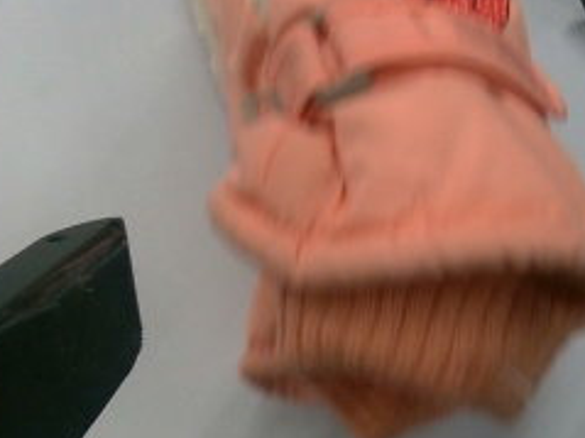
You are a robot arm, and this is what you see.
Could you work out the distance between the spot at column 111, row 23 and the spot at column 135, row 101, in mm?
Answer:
It comes to 44 mm.
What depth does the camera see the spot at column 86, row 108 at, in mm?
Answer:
226 mm from the camera.
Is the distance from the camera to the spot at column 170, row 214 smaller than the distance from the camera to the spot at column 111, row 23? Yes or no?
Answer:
Yes.
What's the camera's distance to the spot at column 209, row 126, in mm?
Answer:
Around 220 mm.
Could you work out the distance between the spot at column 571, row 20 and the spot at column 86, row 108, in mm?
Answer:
I get 219 mm.
